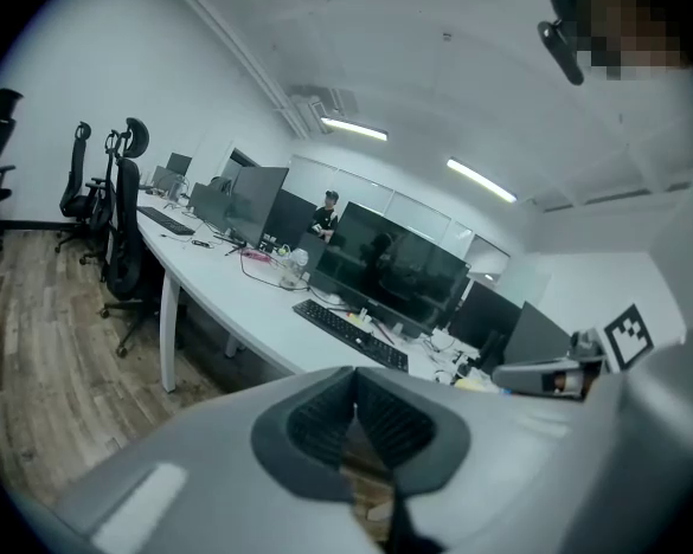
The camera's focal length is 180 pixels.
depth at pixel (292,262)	72.7 cm
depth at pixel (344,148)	326.0 cm
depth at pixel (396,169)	306.7 cm
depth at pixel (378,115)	253.6 cm
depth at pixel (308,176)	344.0 cm
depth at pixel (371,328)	78.4 cm
